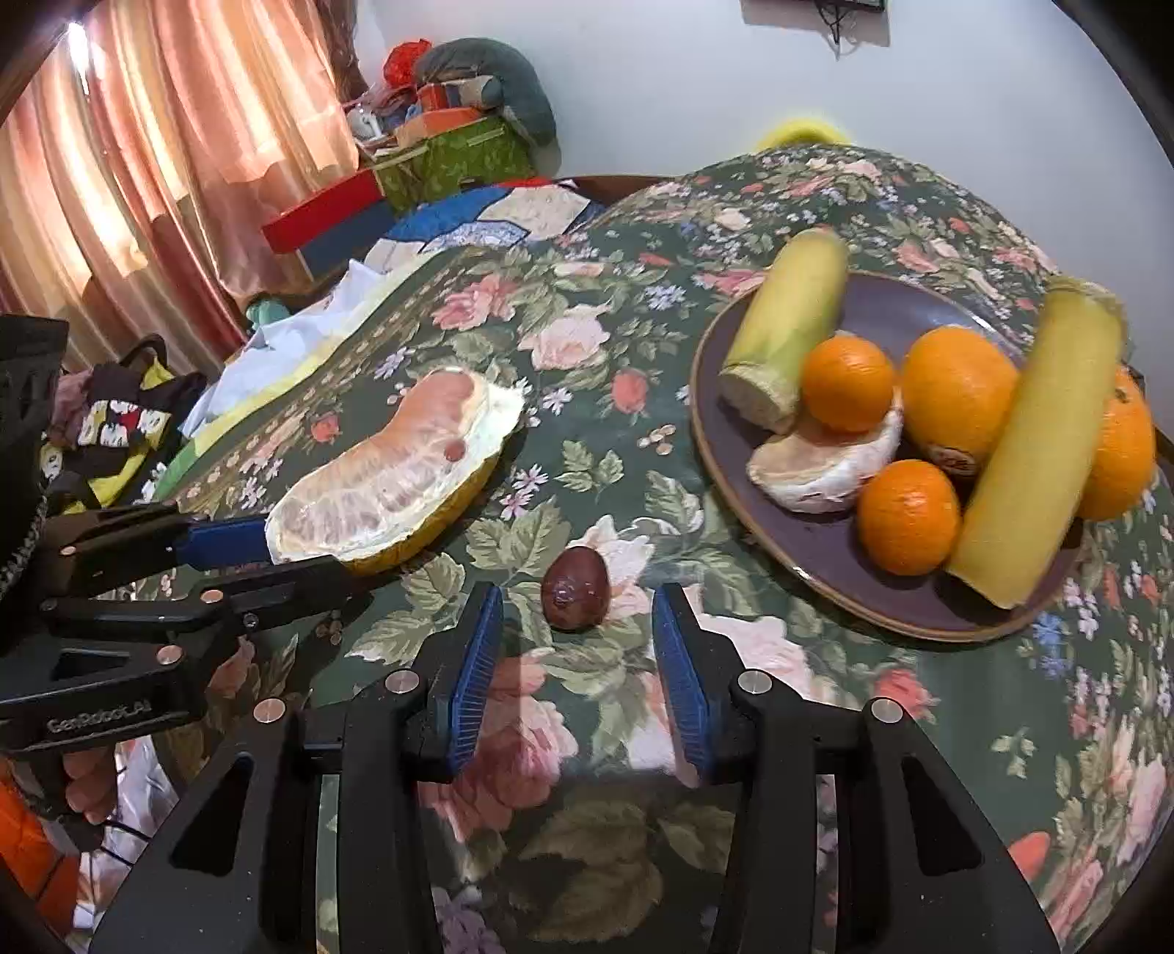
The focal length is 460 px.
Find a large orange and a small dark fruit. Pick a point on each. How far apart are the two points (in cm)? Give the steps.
Large orange: pixel (939, 395), depth ≈ 11.6 cm
Small dark fruit: pixel (577, 591), depth ≈ 12.8 cm
Offset in the image plane ≈ 13.9 cm
Depth offset = 12.8 - 11.6 = 1.2 cm
Total distance = √(offset in the image plane² + depth offset²) = √(13.9² + 1.2²) = 14.0 cm
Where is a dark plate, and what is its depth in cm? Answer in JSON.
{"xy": [890, 312], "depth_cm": 17.9}
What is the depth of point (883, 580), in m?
0.120
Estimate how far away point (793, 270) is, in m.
0.161
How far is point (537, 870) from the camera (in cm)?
8.6
